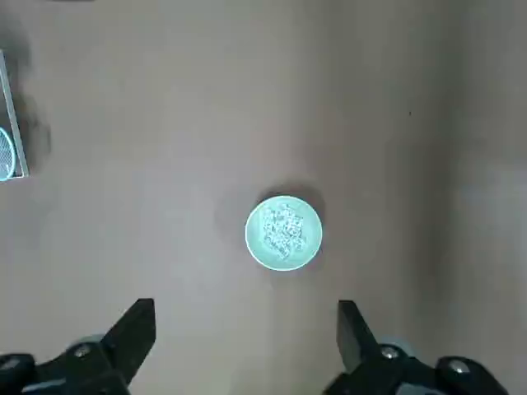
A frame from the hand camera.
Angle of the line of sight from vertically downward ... 7°
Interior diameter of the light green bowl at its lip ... 12.5 centimeters
